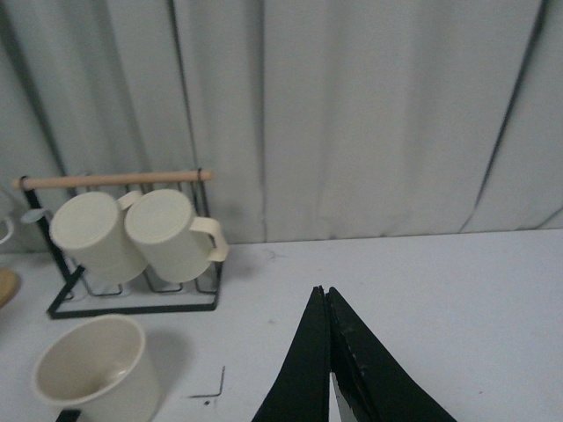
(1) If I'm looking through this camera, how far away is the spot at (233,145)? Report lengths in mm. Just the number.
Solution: 486
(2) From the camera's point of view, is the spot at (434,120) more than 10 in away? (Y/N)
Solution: Y
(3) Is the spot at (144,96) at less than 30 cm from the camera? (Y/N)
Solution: N
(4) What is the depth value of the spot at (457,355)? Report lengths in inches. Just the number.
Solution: 16.2
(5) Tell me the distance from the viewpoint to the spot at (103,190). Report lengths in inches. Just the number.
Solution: 18.3
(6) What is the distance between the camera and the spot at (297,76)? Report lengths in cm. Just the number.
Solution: 42.9
